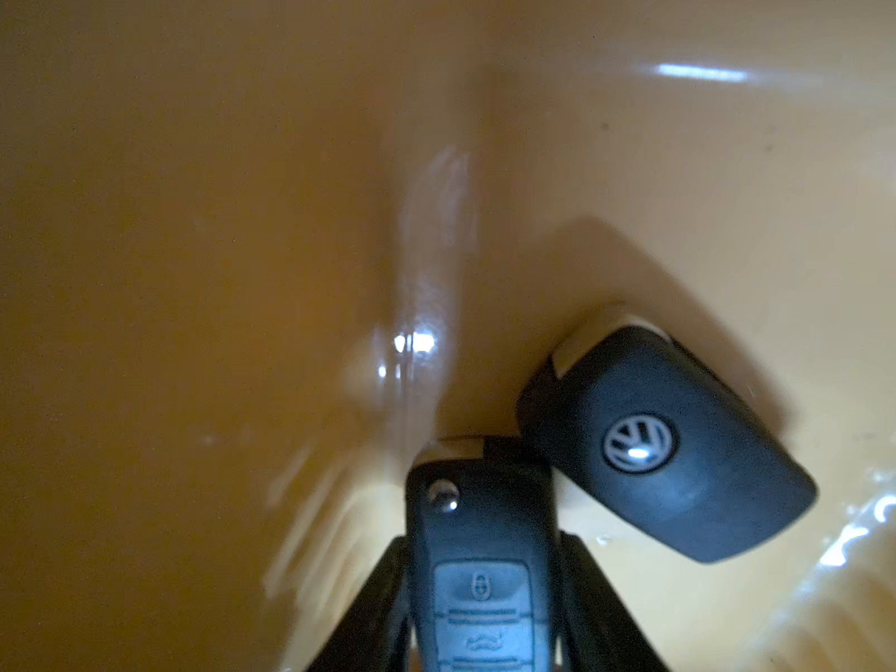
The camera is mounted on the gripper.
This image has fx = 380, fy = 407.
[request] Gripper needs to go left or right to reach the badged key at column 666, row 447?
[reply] right
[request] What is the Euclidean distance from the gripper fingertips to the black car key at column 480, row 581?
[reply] 1.7 centimetres
